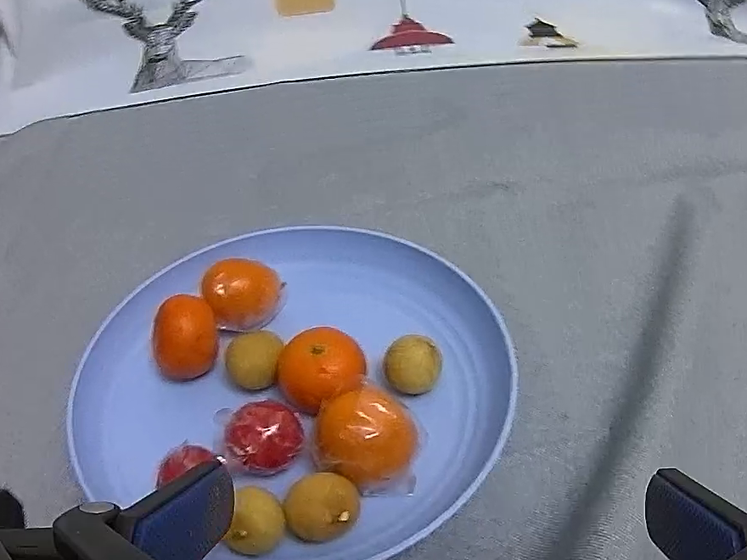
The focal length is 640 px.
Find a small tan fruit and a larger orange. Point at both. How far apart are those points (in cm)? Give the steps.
Small tan fruit: pixel (250, 359), depth: about 27.4 cm
Larger orange: pixel (321, 362), depth: about 26.0 cm
Gap in the image plane: about 3.5 cm
Depth gap = 27.4 - 26.0 = 1.4 cm
Distance = sqrt(gap in the image plane^2 + depth gap^2) = sqrt(3.5^2 + 1.4^2) = 3.8 cm
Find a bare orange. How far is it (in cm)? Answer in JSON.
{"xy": [184, 339], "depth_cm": 27.2}
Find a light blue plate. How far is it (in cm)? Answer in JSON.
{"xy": [373, 286], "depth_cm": 32.6}
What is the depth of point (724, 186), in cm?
41.4
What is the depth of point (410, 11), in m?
0.60
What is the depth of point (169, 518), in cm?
10.1
